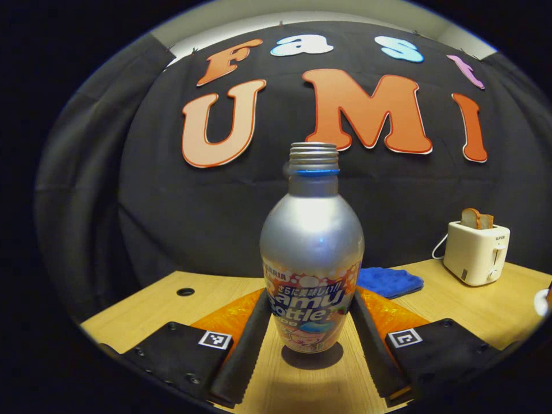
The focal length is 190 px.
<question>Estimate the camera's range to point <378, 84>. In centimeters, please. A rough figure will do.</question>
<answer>37 centimeters</answer>
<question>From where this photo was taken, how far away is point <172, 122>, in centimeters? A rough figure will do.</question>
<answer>54 centimeters</answer>
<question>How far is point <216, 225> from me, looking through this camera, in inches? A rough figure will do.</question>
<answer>21 inches</answer>
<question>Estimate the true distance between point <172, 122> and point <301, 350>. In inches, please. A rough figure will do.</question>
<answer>31 inches</answer>
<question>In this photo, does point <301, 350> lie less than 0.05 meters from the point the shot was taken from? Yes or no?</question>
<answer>no</answer>
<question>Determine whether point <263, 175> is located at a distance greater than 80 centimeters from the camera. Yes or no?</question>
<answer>no</answer>
